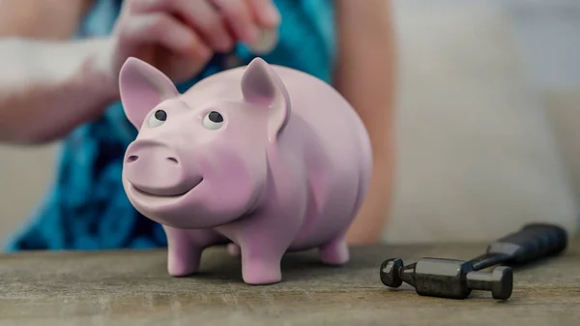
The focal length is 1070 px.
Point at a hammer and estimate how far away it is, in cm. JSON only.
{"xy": [467, 272], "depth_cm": 71.4}
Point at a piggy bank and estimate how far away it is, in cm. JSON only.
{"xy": [245, 164], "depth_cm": 73.7}
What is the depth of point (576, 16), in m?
1.13
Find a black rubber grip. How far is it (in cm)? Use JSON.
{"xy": [531, 243], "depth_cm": 84.8}
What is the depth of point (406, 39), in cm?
107.8
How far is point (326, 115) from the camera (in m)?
0.80
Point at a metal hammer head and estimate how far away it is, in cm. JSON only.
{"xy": [447, 278], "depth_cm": 71.3}
